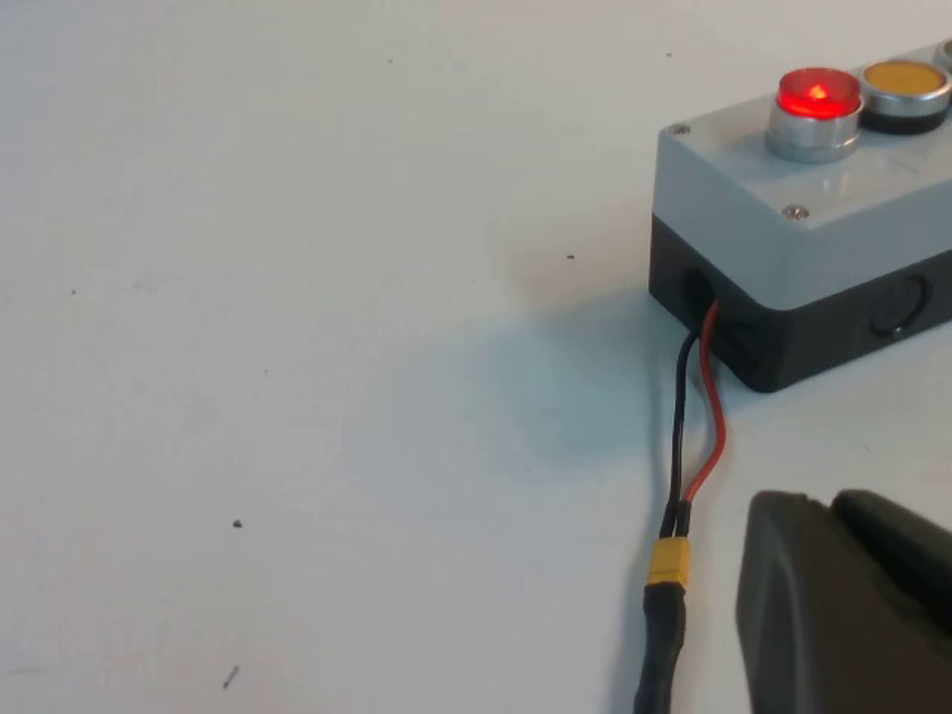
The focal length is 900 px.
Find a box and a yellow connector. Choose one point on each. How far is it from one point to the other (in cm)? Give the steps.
Box: at (833, 225), depth ≈ 25.0 cm
Yellow connector: at (667, 564), depth ≈ 24.4 cm
Difference in the image plane ≈ 10.3 cm
Depth difference = 25.0 − 24.4 = 0.6 cm
Distance = √(difference in the image plane² + depth difference²) = √(10.3² + 0.6²) = 10.3 cm
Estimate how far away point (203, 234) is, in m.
0.404
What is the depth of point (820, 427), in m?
0.280
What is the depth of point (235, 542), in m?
0.274
